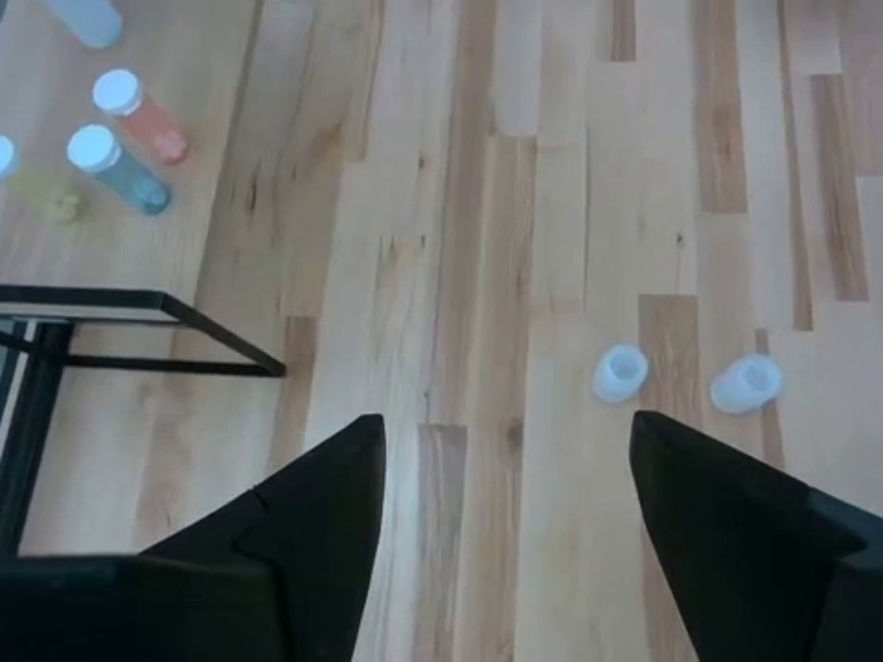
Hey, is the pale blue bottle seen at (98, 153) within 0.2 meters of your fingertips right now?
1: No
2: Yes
1
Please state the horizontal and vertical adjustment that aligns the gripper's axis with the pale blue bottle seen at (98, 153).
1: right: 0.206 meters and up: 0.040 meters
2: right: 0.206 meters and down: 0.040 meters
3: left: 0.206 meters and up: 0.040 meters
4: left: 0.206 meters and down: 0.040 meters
3
